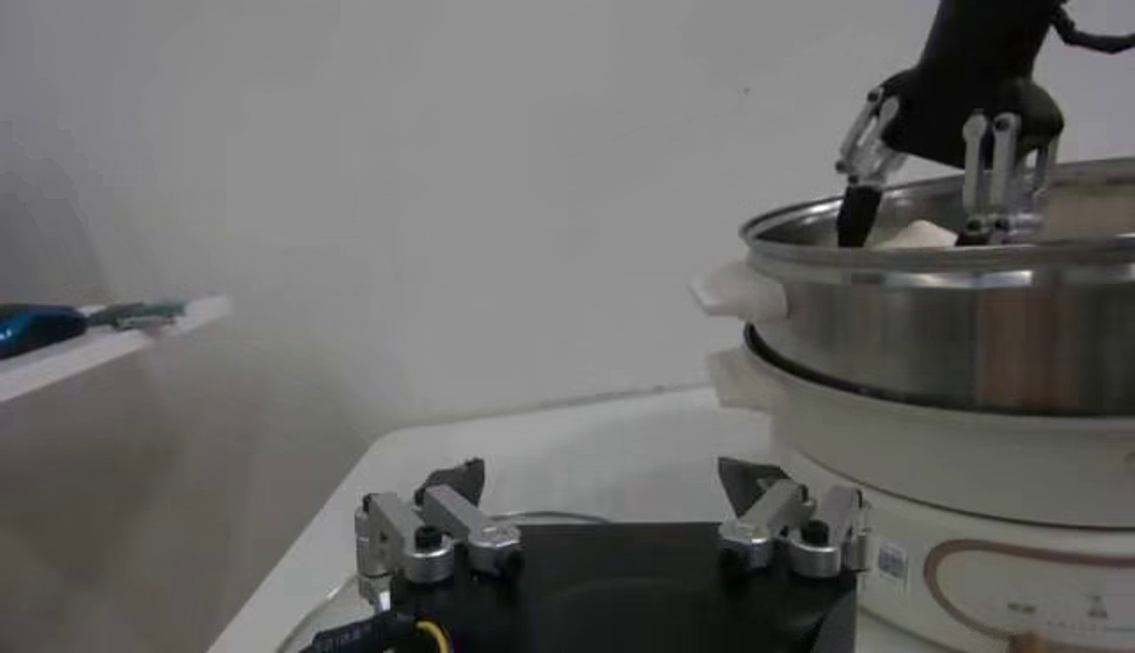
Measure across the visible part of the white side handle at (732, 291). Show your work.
Real size ~ 5.5 cm
Edge pixels: (692, 291), (784, 291)
Apparent size = 784 - 692 = 92 px
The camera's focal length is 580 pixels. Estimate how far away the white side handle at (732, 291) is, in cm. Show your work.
Distance = focal length * real size / apparent size = 580 * 5.5 / 92 = 34.7 cm
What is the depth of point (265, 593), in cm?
46.4
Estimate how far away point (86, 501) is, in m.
0.799
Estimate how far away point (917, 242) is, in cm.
39.8
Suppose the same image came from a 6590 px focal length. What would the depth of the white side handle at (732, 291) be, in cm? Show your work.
Distance = focal length * real size / apparent size = 6590 * 5.5 / 92 = 394.0 cm
